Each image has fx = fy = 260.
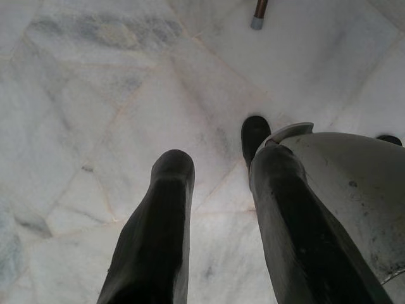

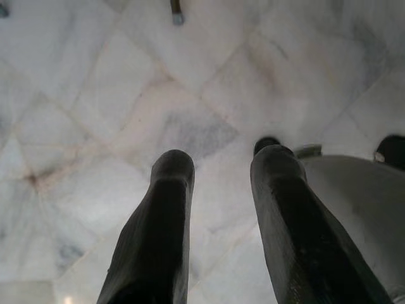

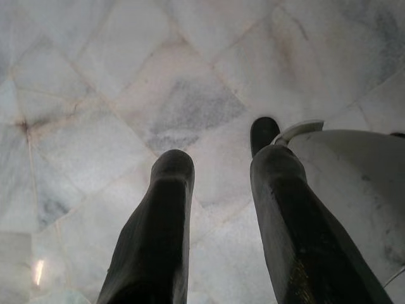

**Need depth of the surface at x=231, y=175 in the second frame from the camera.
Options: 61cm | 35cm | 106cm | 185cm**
61cm

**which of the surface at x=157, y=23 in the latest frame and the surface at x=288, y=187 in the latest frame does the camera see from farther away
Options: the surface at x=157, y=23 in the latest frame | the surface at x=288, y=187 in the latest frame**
the surface at x=157, y=23 in the latest frame

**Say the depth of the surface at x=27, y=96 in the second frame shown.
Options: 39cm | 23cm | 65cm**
65cm

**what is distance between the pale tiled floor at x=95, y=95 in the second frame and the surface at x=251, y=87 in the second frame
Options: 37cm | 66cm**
37cm

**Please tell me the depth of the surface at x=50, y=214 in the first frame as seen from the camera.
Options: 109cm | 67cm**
67cm

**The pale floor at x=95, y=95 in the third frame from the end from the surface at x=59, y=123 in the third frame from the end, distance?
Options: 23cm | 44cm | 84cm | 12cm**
12cm

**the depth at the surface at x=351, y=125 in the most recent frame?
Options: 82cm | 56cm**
56cm

